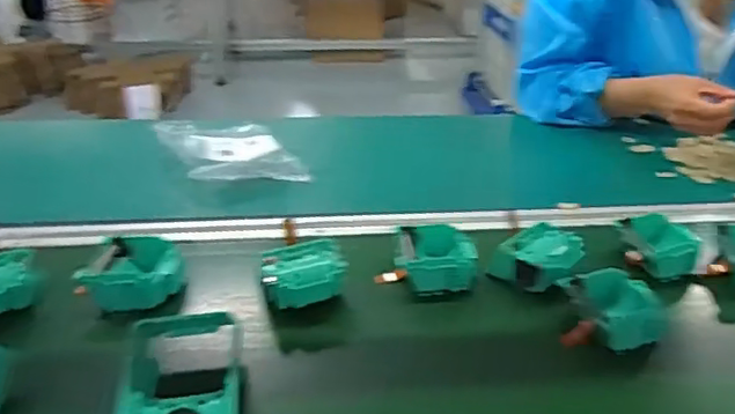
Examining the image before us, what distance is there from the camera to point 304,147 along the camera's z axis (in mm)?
1078

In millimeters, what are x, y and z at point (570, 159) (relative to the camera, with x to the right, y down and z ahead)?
(295, -70, 994)

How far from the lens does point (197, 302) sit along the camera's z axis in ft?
2.450

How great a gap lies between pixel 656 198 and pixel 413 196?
12.66 inches

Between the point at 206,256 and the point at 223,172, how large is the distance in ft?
0.357

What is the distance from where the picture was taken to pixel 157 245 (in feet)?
2.449

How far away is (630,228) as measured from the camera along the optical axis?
745 mm

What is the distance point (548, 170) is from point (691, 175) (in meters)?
0.195

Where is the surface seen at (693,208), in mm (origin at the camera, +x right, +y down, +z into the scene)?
(409, 2, 840)

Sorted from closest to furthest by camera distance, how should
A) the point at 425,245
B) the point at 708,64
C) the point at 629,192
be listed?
the point at 425,245 → the point at 629,192 → the point at 708,64

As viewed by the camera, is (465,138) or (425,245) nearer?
(425,245)

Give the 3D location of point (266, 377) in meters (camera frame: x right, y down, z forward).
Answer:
(-0.086, 0.148, 0.625)

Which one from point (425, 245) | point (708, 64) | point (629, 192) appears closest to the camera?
point (425, 245)

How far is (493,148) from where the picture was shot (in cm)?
105.9

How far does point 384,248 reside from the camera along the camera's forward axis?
2.412 feet

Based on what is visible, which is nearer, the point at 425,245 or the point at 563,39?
the point at 425,245

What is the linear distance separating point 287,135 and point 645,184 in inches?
21.33

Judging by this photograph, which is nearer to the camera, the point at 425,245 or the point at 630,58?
the point at 425,245

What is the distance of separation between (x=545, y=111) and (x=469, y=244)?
0.416 m

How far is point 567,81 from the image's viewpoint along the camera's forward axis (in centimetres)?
103.9

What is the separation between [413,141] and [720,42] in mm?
484

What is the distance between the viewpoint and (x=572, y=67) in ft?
3.439

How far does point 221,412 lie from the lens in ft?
1.810
